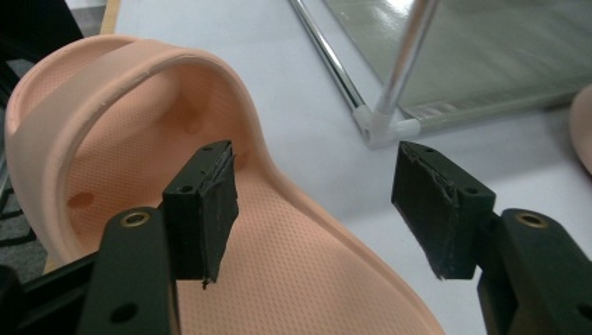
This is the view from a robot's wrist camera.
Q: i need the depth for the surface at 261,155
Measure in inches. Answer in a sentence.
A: In this image, the depth of the surface at 261,155 is roughly 5.5 inches.
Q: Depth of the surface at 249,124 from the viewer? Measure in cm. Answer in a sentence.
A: Along the camera's viewing axis, the surface at 249,124 is 14.0 centimetres out.
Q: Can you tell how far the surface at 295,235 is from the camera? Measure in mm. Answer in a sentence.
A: Seen from the camera, the surface at 295,235 lies at a depth of 124 millimetres.
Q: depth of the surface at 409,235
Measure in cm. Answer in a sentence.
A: The surface at 409,235 has a depth from the camera of 15.9 centimetres.
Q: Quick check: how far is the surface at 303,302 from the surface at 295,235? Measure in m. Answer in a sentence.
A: In the real scene, the surface at 303,302 and the surface at 295,235 are separated by 0.027 metres, point to point.
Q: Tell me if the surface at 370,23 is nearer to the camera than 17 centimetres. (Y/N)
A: N
